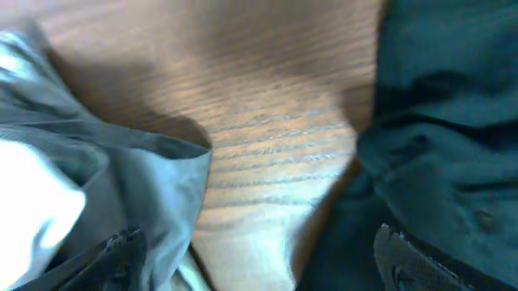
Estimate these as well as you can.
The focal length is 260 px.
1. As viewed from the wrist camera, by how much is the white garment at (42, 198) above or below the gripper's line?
0.004 m up
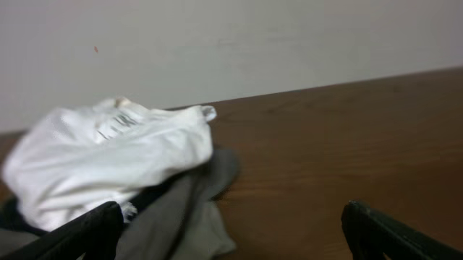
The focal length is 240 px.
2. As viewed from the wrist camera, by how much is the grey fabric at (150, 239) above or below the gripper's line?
0.106 m down
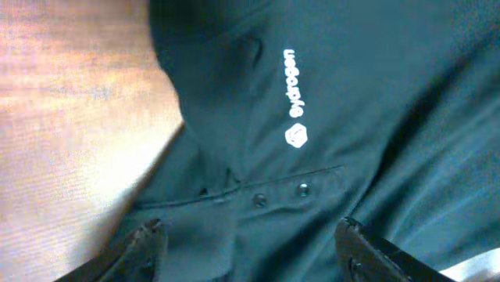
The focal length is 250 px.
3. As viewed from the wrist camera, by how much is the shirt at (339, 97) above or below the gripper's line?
0.002 m up
